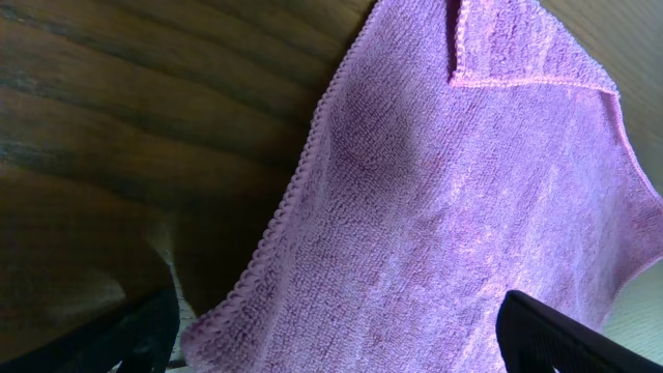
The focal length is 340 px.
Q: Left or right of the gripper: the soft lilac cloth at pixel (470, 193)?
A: Right, no doubt.
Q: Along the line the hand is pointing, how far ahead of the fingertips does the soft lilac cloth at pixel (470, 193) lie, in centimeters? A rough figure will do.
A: 7cm.
